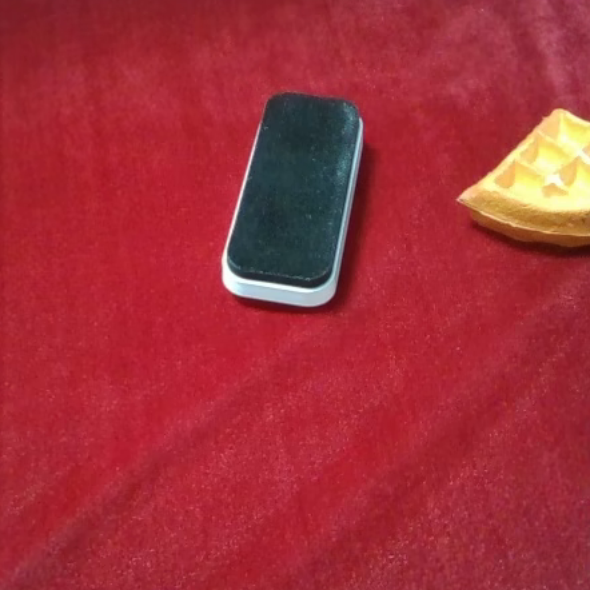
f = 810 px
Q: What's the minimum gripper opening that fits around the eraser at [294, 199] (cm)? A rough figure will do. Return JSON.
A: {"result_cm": 6}
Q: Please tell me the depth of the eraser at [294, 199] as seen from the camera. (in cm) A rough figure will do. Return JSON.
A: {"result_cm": 42}
